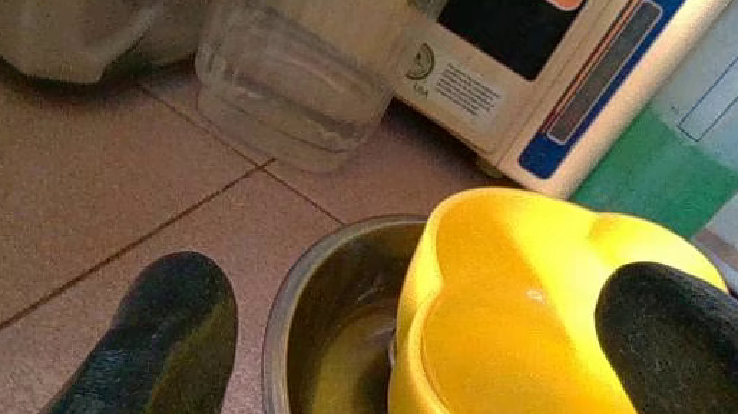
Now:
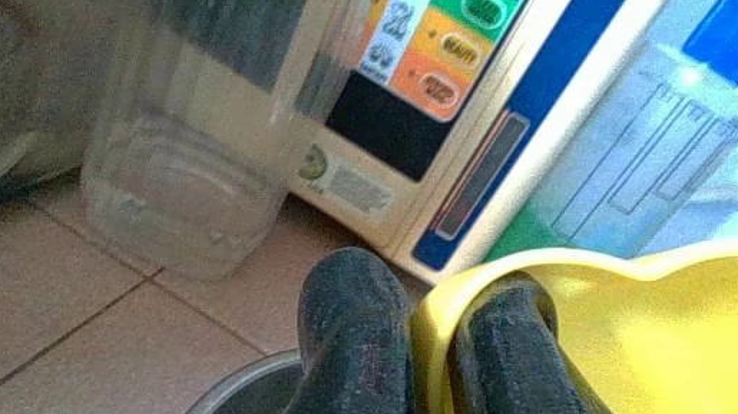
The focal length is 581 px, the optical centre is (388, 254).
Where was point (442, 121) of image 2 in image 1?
[565, 9]
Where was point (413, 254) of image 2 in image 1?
[520, 160]
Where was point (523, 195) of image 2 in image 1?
[650, 91]
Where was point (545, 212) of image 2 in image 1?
[672, 110]
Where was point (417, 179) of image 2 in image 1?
[532, 77]
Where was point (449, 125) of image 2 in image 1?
[573, 14]
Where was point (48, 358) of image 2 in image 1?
[175, 227]
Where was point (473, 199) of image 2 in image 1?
[592, 98]
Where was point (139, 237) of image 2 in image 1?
[251, 126]
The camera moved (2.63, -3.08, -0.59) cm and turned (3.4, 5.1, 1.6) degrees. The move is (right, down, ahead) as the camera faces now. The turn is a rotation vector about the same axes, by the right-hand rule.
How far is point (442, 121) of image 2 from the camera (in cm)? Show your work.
In image 1: (565, 9)
Lens distortion: small
Without the rotation = (565, 9) rotated by (-3.4, -5.1, -1.6) degrees = (500, 50)
Shift in y = 50 - 121 = -71 px
Pixels from centre = 50 - 254 = -204 px
Depth = (focal length * move down - pixels from centre * move ahead) / shift = (581 * (-3.08) - (-204) * (-0.59)) / (-71) = (-1789.48 - 120.36) / (-71) = -1909.84 / (-71) = 26.9 cm
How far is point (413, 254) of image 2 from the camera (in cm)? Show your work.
In image 1: (520, 160)
Lens distortion: small
Without the rotation = (520, 160) rotated by (-3.4, -5.1, -1.6) degrees = (464, 193)
Shift in y = 193 - 254 = -61 px
Pixels from centre = 193 - 254 = -61 px
Depth = (focal length * move down - pixels from centre * move ahead) / shift = (581 * (-3.08) - (-61) * (-0.59)) / (-61) = (-1789.48 - 35.99) / (-61) = -1825.47 / (-61) = 29.9 cm
